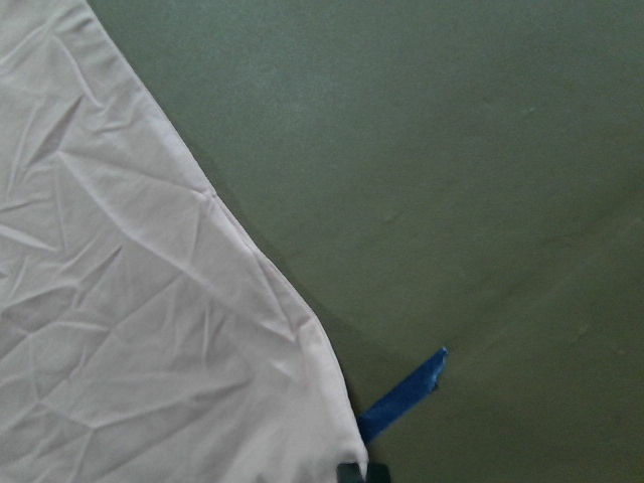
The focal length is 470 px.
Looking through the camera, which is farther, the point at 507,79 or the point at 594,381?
the point at 507,79

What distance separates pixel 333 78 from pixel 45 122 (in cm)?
13.6

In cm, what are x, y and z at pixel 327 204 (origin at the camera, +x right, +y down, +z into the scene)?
(0.2, -1.5, 19.9)

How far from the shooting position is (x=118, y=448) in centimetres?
19.3

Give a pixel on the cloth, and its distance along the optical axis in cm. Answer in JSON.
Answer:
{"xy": [132, 333], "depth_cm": 19.9}

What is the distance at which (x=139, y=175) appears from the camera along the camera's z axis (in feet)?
0.68

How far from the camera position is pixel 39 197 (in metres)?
0.21

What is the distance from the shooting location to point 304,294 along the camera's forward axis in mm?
194

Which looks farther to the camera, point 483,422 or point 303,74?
point 303,74

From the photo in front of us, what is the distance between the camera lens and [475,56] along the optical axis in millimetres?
201

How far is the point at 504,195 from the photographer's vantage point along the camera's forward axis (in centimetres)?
19.1

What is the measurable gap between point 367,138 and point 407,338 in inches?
3.38

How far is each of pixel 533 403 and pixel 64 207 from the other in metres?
0.21

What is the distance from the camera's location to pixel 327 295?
0.634 ft

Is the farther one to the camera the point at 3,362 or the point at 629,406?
the point at 3,362

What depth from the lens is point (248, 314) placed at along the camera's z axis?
0.19m

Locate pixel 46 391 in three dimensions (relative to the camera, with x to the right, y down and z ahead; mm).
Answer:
(-119, 65, 199)

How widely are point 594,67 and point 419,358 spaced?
0.14 metres
